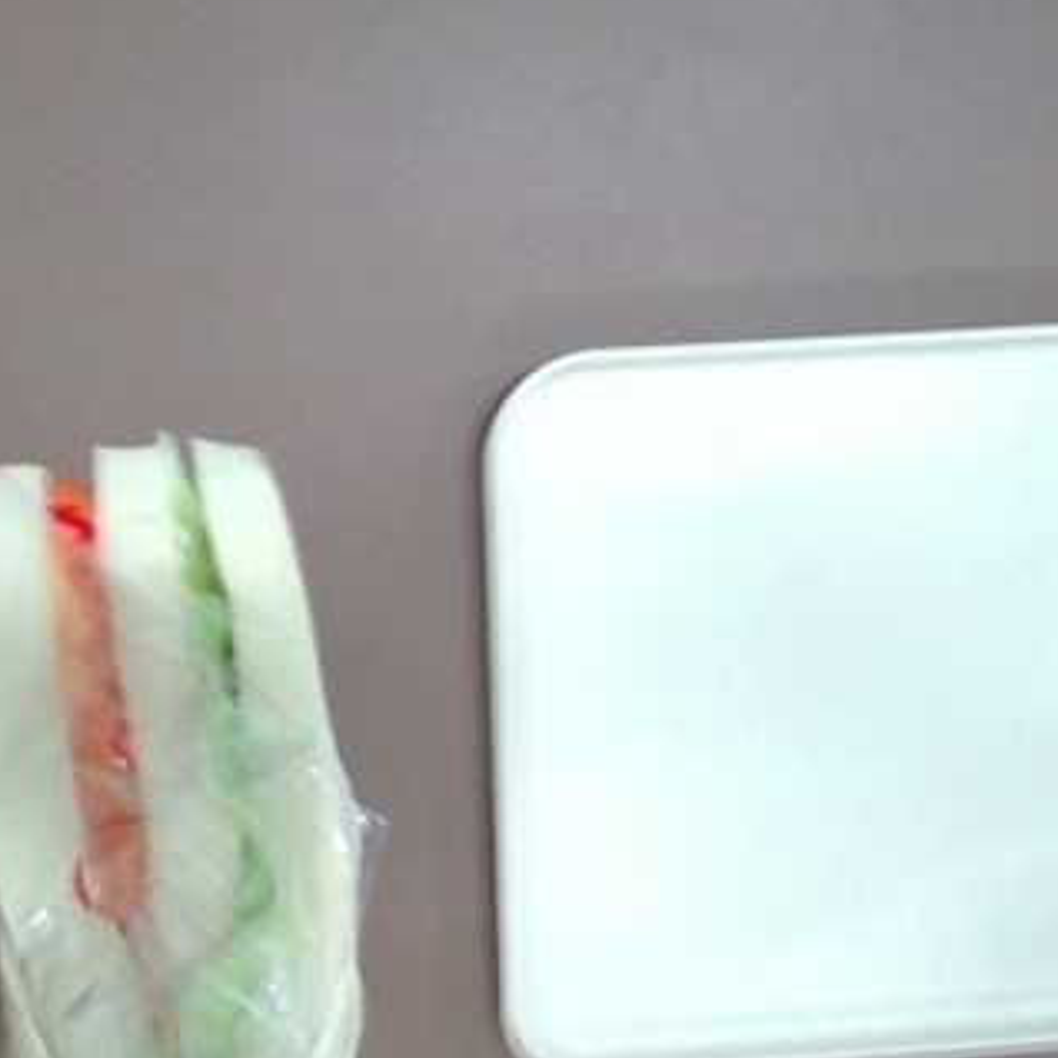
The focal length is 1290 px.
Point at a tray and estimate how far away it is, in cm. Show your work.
Position in the image: (936, 693)
Endpoints: (933, 338), (974, 1056)
Size in the image = √((974 − 933)² + (1056 − 338)²) = 719 px
Actual size ≈ 27.0 cm
Depth = focal length × actual size / size in the image = 1290 × 27.0 / 719 = 48.4 cm
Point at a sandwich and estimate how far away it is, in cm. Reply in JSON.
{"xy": [158, 790], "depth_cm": 16.3}
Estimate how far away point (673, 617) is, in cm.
44.5
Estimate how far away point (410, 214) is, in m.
0.412
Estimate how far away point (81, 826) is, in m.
0.161
